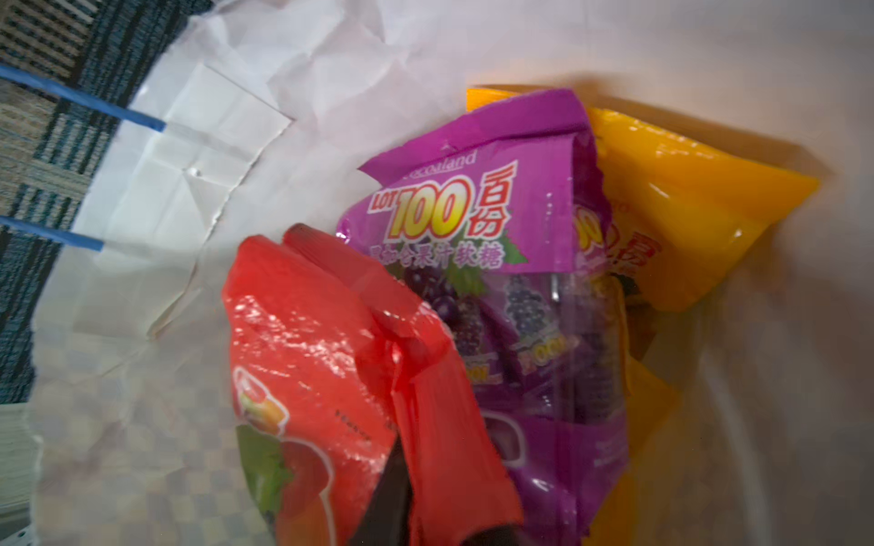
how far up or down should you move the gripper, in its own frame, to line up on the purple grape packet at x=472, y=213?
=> Up by 2 in.
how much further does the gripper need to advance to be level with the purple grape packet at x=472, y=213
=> 2 in.
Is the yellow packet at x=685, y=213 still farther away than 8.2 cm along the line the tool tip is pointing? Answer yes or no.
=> No.
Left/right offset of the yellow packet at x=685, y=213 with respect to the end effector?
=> Right by 4 in.
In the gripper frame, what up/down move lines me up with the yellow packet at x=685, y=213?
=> Up by 2 in.
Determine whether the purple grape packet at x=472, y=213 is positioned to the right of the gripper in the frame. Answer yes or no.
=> Yes.
